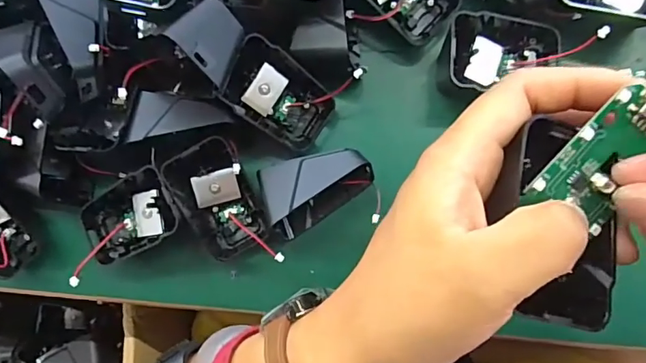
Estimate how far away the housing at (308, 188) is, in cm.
29.1
